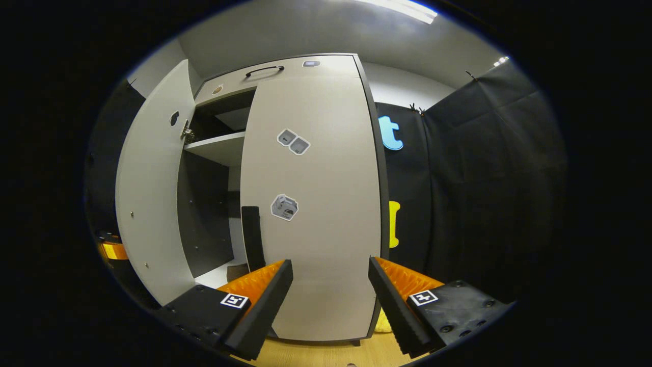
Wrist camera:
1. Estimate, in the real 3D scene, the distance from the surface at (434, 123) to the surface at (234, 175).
1224 millimetres
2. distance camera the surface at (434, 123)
840 millimetres
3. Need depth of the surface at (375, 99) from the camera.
972 millimetres
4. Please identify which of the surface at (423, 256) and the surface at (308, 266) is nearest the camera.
the surface at (308, 266)
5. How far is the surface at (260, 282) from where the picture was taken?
96 millimetres
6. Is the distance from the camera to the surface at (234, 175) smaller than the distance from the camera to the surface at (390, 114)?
yes
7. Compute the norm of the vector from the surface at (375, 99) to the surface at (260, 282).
1256 millimetres
